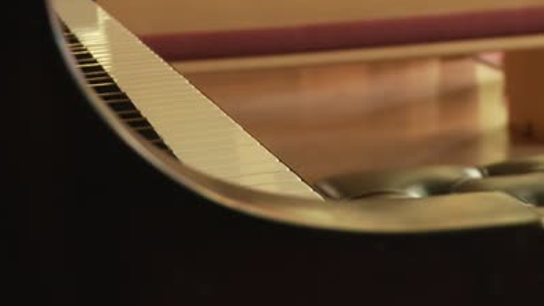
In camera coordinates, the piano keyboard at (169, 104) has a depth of 1.28 metres.
